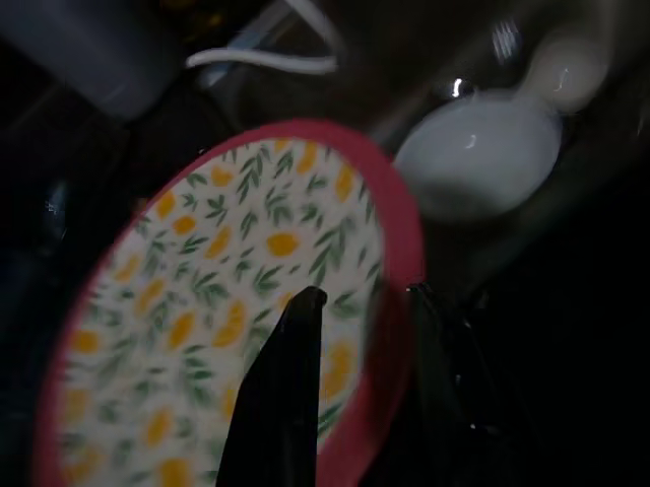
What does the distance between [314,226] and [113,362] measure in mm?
129

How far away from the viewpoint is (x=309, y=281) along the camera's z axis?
0.546 feet

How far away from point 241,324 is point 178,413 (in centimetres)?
4.5

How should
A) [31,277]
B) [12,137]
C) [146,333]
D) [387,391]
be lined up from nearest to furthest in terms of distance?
[387,391]
[146,333]
[31,277]
[12,137]

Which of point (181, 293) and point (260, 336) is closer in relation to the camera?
point (260, 336)

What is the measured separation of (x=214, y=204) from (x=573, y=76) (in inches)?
15.42

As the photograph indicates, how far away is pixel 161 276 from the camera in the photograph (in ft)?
0.73

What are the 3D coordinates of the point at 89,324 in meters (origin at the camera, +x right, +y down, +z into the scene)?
(-0.136, 0.049, 0.233)

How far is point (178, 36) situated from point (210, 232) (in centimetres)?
26.1

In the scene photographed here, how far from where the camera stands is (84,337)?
229mm

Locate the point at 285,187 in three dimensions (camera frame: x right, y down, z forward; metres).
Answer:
(-0.020, -0.025, 0.201)

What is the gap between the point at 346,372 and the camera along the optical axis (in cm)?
13.4

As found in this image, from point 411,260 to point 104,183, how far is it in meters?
0.32

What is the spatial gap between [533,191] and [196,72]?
33.4 cm

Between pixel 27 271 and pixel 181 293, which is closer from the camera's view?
pixel 181 293

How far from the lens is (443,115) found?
1.498ft

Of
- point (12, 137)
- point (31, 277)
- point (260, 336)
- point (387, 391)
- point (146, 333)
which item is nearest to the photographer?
point (387, 391)

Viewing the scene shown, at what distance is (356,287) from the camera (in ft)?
0.49

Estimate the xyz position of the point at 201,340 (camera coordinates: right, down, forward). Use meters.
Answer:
(-0.057, 0.046, 0.185)

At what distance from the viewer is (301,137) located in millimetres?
205

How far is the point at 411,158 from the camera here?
45.7 cm

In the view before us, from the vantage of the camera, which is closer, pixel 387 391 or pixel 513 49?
pixel 387 391

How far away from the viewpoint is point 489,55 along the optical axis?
18.84 inches
